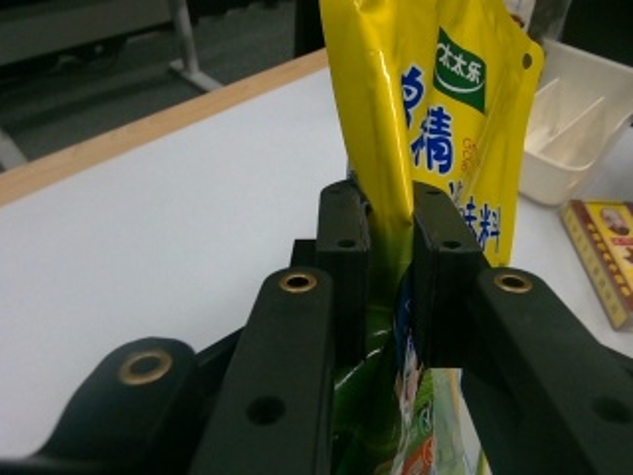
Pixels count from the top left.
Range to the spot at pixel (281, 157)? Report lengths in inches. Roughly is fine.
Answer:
17
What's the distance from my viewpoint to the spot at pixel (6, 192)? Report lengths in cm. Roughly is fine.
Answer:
41
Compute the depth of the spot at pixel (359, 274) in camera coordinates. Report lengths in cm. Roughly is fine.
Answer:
8
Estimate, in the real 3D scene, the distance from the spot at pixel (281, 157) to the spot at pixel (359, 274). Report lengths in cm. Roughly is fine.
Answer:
36
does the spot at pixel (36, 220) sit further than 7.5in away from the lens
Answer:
yes
